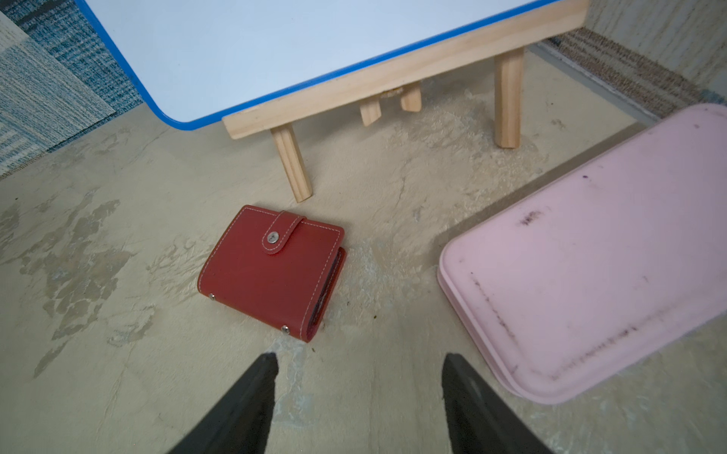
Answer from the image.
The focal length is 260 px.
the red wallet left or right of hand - left
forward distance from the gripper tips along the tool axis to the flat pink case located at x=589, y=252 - 5.7 cm
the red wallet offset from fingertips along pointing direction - 9.7 cm
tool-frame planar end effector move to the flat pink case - 12.6 cm to the right, 1.3 cm up
